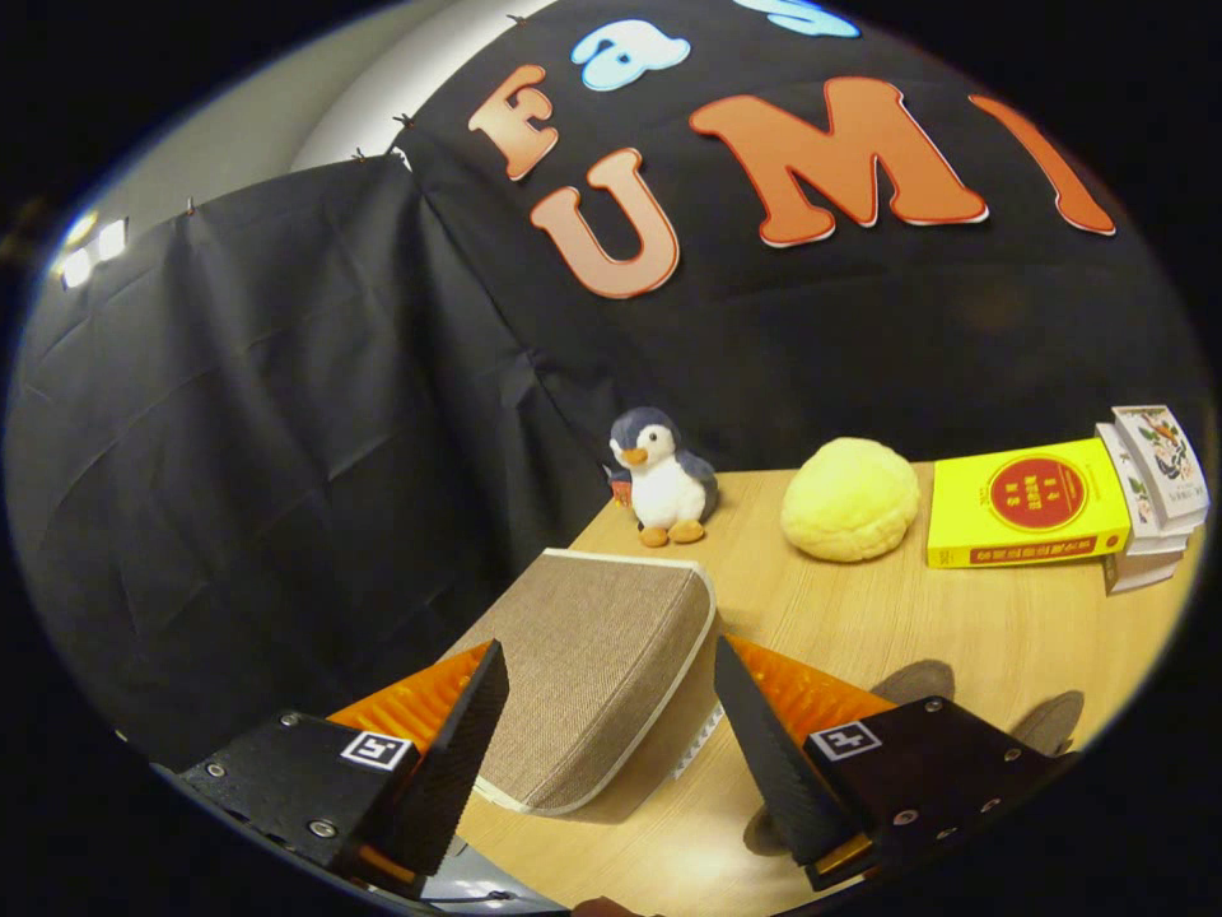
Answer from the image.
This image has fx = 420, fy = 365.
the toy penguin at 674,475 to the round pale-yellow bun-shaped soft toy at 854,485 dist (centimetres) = 26.6
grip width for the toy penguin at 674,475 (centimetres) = 12.0
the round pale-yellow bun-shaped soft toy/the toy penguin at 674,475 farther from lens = toy penguin
